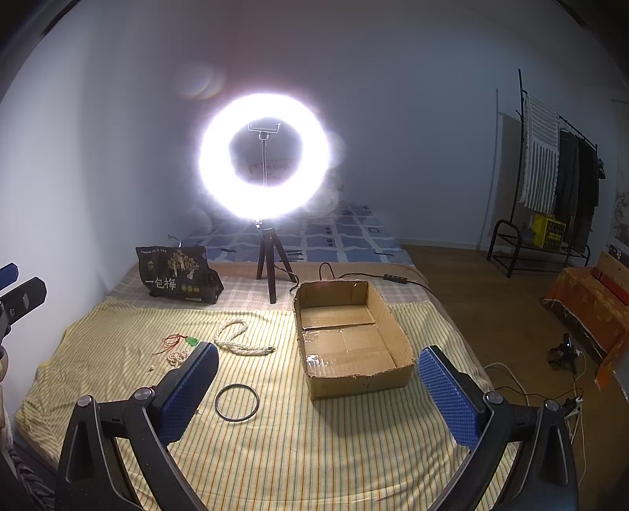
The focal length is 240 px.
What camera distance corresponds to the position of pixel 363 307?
0.552 m

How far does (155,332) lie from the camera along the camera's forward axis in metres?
0.447

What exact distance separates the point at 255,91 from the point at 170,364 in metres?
1.808

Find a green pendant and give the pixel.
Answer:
(193, 342)

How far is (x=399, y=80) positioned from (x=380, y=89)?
0.181 m

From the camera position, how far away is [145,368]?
355mm

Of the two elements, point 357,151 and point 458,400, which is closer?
point 458,400

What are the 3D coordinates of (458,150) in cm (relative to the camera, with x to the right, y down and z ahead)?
(116.4, -99.8, 153.4)

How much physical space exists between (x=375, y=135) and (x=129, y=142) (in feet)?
5.121

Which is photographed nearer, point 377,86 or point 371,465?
point 371,465

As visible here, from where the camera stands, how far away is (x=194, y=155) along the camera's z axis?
107.1 centimetres

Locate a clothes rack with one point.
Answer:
[521,145]

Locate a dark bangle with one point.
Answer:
(236, 403)

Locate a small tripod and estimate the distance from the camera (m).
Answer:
(269,256), 0.581 m

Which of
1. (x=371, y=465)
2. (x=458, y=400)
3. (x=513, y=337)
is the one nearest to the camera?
(x=458, y=400)

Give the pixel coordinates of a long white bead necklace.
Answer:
[250, 350]

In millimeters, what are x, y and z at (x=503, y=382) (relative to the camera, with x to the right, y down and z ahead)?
(729, 423, 659)

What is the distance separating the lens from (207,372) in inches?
3.60

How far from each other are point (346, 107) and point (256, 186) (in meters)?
1.409

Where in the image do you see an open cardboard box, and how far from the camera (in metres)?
[350, 334], 0.470 metres

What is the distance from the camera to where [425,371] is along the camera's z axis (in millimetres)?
95

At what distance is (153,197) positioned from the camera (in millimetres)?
793

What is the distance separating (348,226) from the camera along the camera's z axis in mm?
1231
